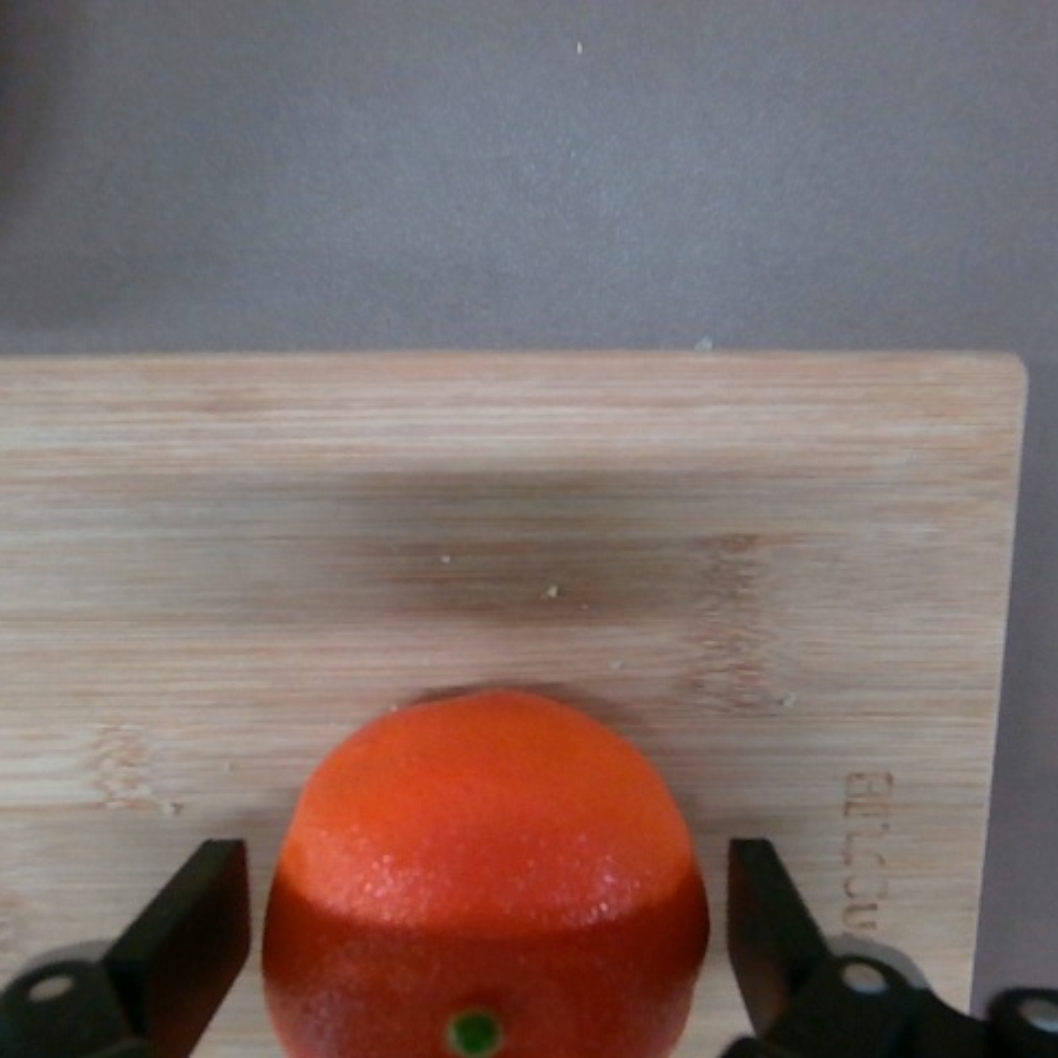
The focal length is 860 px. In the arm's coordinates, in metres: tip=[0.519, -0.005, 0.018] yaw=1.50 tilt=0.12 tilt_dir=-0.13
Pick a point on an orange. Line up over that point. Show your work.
Orange: at (488, 891)
Where the gripper would land: (489, 861)
Gap right in the image: about 0.004 m
Gap up in the image: about 0.020 m (measured in the arm's xy plane; from this camera angle, the point appears below the landing spot)
Image right, in the arm's axes = (cos(yaw), sin(yaw)) = (cos(1.50), sin(1.50)) = (0.071, 0.997)
Image up, in the arm's axes = (-sin(yaw), cos(yaw)) = (-0.997, 0.071)
Move = gap right * image right + gap up * image up = 0.004 * (0.071, 0.997) + 0.020 * (-0.997, 0.071) = (-0.020, 0.005) m
New position = tip + move = (0.519, -0.005) + (-0.020, 0.005) = (0.499, 0.000) m
Distance to move = sqrt((-0.020)^2 + 0.005^2) = 0.021 m
Already lined up (within 0.02 m)? 0.021 >= 0.02, so no
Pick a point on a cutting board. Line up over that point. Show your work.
Cutting board: at (135, 578)
Where the gripper would land: (489, 861)
Gap right in the image: about -0.068 m
Gap up in the image: about 0.055 m
Image right, in the arm's axes = (cos(yaw), sin(yaw)) = (cos(1.50), sin(1.50)) = (0.071, 0.997)
Image up, in the arm's axes = (-sin(yaw), cos(yaw)) = (-0.997, 0.071)
Move = gap right * image right + gap up * image up = -0.068 * (0.071, 0.997) + 0.055 * (-0.997, 0.071) = (-0.060, -0.064) m
New position = tip + move = (0.519, -0.005) + (-0.060, -0.064) = (0.459, -0.069) m
Distance to move = sqrt((-0.060)^2 + (-0.064)^2) = 0.088 m
Already lined up (within 0.02 m)? 0.088 >= 0.02, so no
